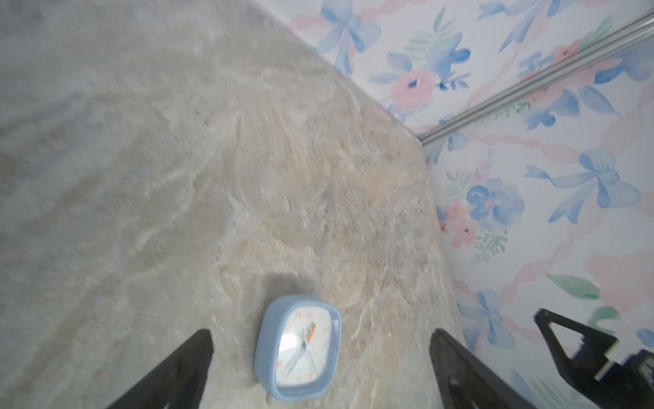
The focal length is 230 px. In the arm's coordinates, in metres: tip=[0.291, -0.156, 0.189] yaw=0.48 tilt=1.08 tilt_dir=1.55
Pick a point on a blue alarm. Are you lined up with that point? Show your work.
Blue alarm: at (296, 354)
Spot straight below the gripper: (195, 325)
Offset right in the image ≈ 0.094 m
Offset up in the image ≈ -0.027 m
Image right, in the arm's axes = (cos(yaw), sin(yaw)) = (cos(0.48), sin(0.48)) = (0.887, 0.462)
Image up, in the arm's axes = (-sin(yaw), cos(yaw)) = (-0.462, 0.887)
Move = offset right × image right + offset up × image up = 0.094 × (0.887, 0.462) + (-0.027) × (-0.462, 0.887) = (0.096, 0.019) m
Target = tip + move = (0.291, -0.156) + (0.096, 0.019) = (0.387, -0.137) m
Length of the move = √(0.096² + 0.019²) = 0.098 m
Lined up (within 0.02 m)? 0.098 ≥ 0.02, so no
